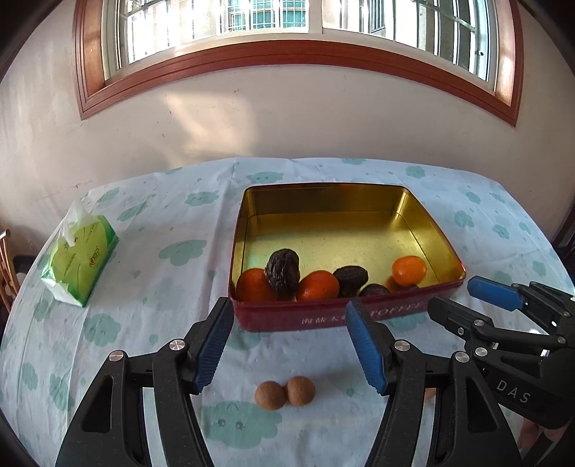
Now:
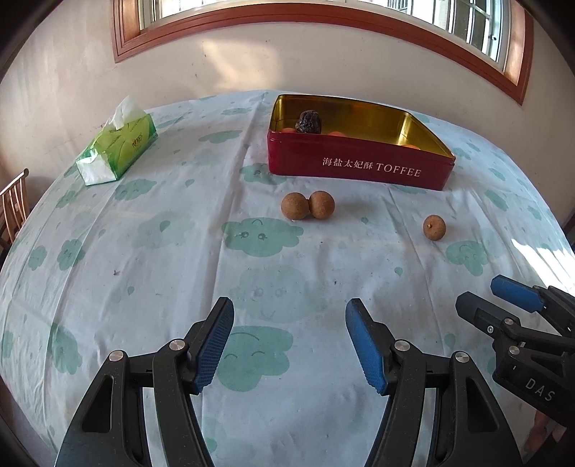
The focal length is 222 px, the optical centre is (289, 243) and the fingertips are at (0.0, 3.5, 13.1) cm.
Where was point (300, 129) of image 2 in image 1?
[271, 285]
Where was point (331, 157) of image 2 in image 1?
[312, 317]
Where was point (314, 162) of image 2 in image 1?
[291, 323]
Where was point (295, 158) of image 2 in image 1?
[269, 322]
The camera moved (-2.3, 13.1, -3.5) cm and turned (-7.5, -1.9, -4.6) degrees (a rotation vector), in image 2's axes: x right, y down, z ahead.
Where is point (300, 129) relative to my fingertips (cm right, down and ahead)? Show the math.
Same point in image 1: (271, 285)
Lens distortion: too large to triangulate
Depth by eye ≈ 21.6 cm
Right of the camera ≈ 1.3 cm
Down from the camera ≈ -12.3 cm
From the fingertips = (right, down, depth) − fingertips = (1.3, -12.3, 21.6) − (0.0, 3.5, 13.1) = (1.3, -15.8, 8.5) cm
If I closed now, would that point be between the fingertips? no
